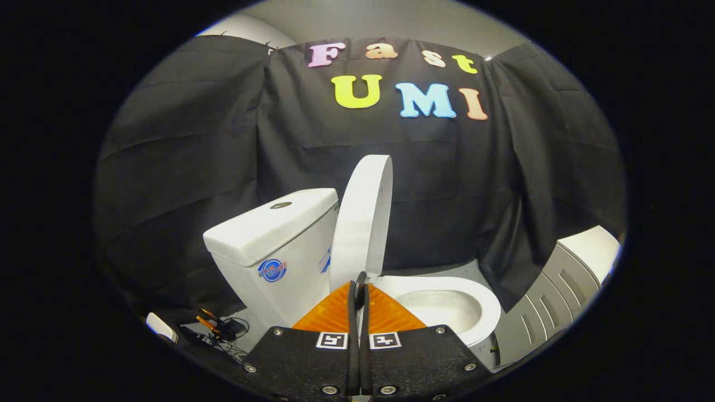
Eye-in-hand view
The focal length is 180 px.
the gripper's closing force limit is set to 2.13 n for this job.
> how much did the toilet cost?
i can't tell the price of the toilet from a photo.
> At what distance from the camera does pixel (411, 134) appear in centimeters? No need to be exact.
That's 96 centimeters.
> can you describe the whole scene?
a white toilet with its lid up stands in front of black curtains, and colorful letters spelling "fast umi" hang above it. a black gripper with orange fingers and two square markers reaches in from the bottom. there's a white slotted unit on the right and some dark cables on the floor at the left.
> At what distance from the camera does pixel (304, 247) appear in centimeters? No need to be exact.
Looks like 30 centimeters.
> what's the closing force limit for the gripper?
2.13 n
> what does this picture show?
a gripper with orange fingers in front of a white toilet, with colorful letters on a black curtain behind it.
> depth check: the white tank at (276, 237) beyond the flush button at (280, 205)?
No
